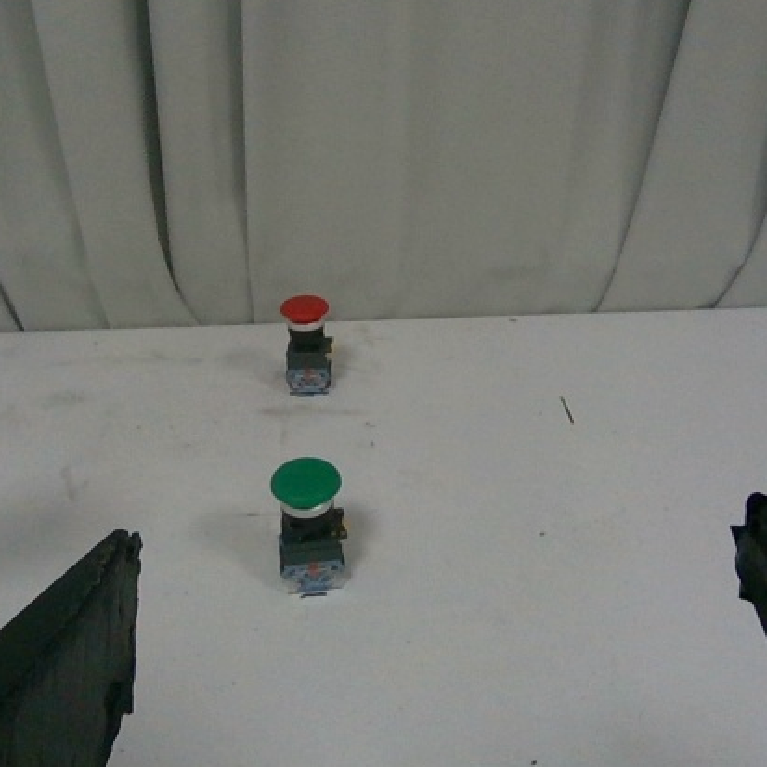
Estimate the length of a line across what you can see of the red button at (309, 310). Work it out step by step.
Physical size ≈ 3.7 cm
Edge pixels: (281, 310), (327, 310)
Size in pixels = 327 − 281 = 46 px
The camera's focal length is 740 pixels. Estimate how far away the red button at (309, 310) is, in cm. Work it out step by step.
Distance = focal length × physical size / size in pixels = 740 × 3.7 / 46 = 59.5 cm
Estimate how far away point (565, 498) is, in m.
0.49
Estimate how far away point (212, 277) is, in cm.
67.8
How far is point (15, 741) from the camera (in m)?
0.07
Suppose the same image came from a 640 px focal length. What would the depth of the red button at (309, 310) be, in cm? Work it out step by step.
Distance = focal length × physical size / size in pixels = 640 × 3.7 / 46 = 51.5 cm
